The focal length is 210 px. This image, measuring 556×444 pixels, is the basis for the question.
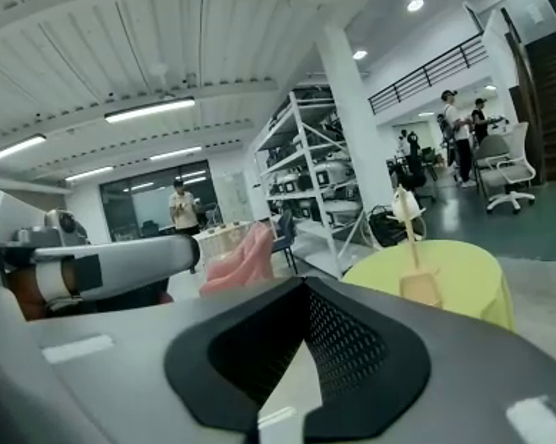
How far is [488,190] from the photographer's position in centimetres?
199.0

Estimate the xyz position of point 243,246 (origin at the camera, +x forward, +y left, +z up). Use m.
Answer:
(2.150, 0.334, -0.240)

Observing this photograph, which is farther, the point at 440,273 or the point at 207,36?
the point at 207,36

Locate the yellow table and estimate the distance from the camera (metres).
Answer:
[465,277], 0.567 metres

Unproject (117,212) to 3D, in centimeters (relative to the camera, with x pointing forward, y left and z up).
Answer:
(531.8, 432.4, 11.6)

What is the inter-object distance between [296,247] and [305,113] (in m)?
2.007

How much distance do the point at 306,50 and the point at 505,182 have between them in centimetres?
252.2

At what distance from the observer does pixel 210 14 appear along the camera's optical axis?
4.699ft

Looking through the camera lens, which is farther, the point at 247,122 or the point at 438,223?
the point at 247,122

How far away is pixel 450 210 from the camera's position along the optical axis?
2166 millimetres

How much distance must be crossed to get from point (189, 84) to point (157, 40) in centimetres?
102.4

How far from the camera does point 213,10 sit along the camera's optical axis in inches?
54.54

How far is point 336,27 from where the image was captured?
1573 millimetres

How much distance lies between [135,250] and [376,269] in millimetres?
922

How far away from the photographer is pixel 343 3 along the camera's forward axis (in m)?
1.243

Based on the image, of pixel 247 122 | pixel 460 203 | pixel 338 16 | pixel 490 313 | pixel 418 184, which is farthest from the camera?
pixel 247 122

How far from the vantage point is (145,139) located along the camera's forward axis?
4387 millimetres

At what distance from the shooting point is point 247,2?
1.352 m

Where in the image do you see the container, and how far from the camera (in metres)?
(420,289), 0.608 metres
